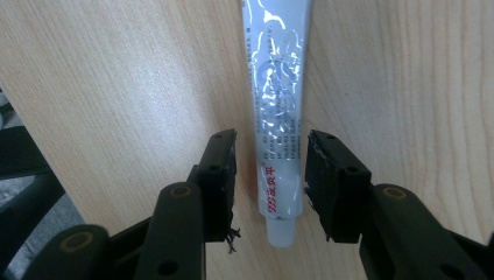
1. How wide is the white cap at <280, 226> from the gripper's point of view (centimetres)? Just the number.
1.3
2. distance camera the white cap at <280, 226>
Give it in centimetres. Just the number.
12.1
